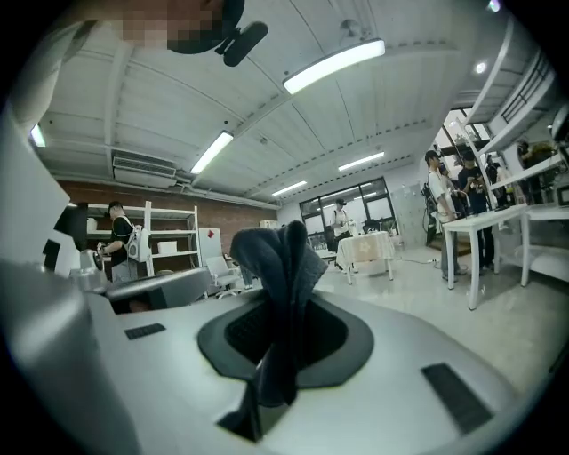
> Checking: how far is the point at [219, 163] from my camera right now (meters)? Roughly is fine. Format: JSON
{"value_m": 2.69}
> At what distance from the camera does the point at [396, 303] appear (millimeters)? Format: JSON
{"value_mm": 1163}
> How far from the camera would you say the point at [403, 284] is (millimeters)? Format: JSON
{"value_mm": 1495}
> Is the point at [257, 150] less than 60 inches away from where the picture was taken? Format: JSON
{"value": false}
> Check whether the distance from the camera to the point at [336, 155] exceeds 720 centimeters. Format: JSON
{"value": false}
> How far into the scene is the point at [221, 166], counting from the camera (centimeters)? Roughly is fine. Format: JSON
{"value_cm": 284}
